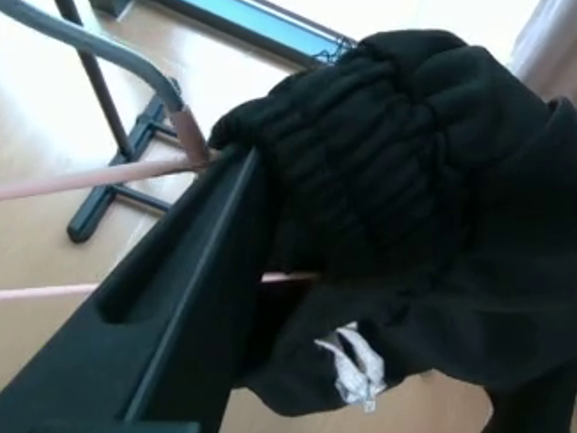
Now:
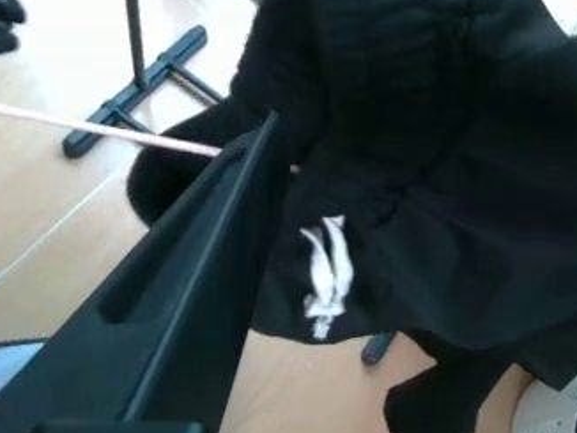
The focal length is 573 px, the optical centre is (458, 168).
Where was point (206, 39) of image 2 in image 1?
[178, 89]
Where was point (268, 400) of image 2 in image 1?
[334, 428]
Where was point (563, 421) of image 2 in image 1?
out of view
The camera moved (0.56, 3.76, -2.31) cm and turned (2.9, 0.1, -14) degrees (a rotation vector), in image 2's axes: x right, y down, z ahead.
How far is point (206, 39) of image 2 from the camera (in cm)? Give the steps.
In image 1: (178, 89)
Lens distortion: small
Without the rotation = (178, 89) rotated by (-2.9, -0.1, 14) degrees = (203, 53)
Parallax in y = 53 - 39 = 14 px
Pixels from centre = 53 - 168 = -115 px
Depth = (focal length · move down - pixels from centre · move ahead) / parallax = (573 · 3.76 - (-115) · (-2.31)) / 14 = (2154.48 - 265.65) / 14 = 1888.83 / 14 = 134.9 cm
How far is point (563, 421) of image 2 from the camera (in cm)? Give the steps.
In image 1: out of view, so can't triangulate
Depth by eye ≈ 103.3 cm
